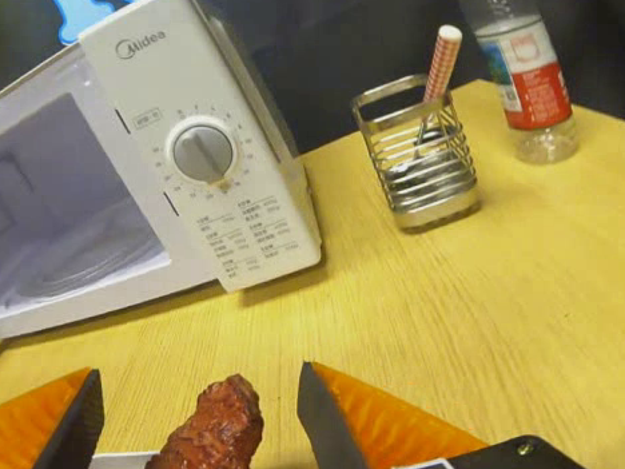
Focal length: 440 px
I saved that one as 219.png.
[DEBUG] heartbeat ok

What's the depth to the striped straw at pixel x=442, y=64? It's roughly 24.8 cm from the lens.
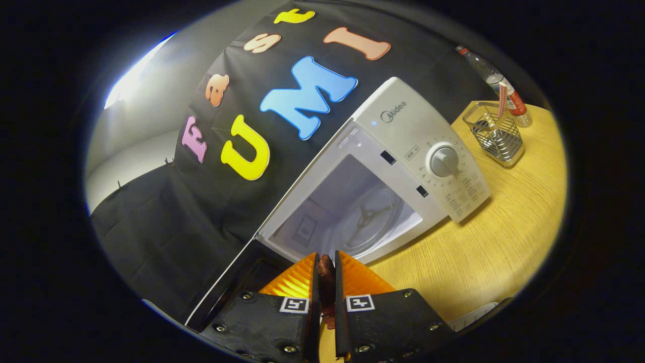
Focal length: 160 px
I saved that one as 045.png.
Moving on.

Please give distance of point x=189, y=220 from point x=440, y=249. roughly 127.7 cm
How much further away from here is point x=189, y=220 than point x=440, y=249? Close to 59.9 cm.
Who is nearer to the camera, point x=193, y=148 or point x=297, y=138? Point x=297, y=138, it seems.
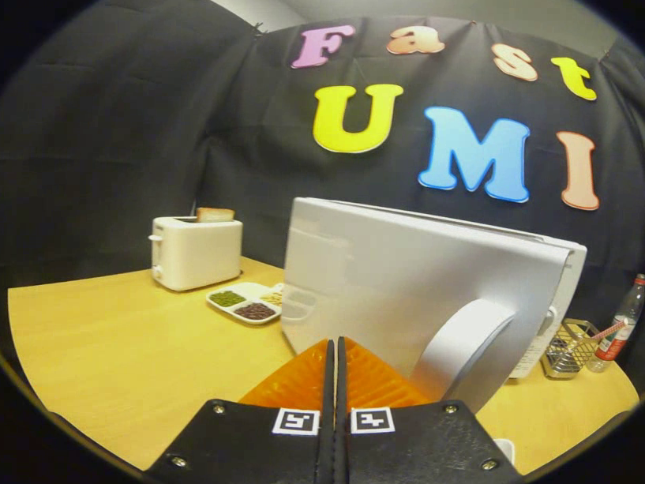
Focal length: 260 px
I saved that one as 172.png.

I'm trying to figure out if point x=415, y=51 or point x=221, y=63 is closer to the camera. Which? Should be point x=415, y=51.
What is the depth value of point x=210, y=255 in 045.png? 75.2 cm or so.
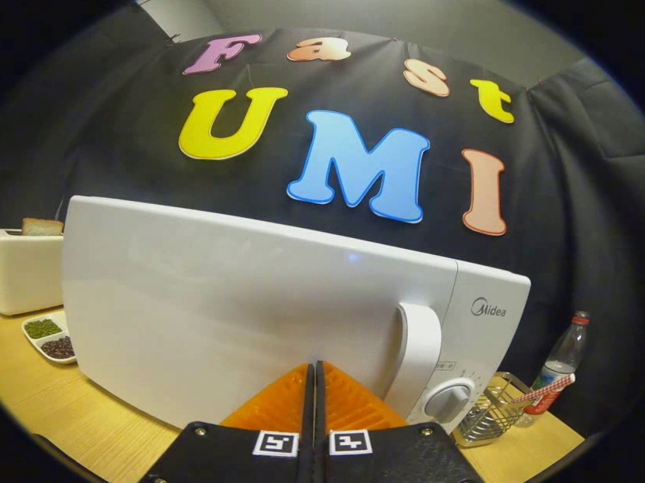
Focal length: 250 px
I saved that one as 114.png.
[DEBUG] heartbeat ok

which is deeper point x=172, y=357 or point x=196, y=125 Looks like point x=196, y=125.
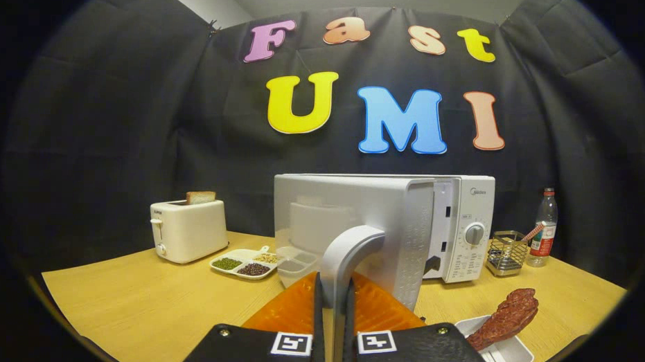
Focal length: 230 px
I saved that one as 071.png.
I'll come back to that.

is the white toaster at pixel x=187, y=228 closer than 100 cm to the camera Yes
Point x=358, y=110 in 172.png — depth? About 77.7 cm from the camera.
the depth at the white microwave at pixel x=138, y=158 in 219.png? It's 27.8 cm away.
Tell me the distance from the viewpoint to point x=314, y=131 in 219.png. Somewhere near 70.8 cm.
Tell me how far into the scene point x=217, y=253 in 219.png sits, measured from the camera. About 31.7 cm.
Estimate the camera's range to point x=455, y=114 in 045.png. I'd say 43.2 cm.
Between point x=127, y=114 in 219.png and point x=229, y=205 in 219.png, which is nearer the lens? That would be point x=127, y=114 in 219.png.
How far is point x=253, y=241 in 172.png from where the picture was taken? It's about 92.9 cm away.
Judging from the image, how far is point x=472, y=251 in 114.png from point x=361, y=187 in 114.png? I get 35.2 cm.
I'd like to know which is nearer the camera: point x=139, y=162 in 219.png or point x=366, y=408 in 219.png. The nearer one is point x=366, y=408 in 219.png.
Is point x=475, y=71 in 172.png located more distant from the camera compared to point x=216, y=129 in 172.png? No
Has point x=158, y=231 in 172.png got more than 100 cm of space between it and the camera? No
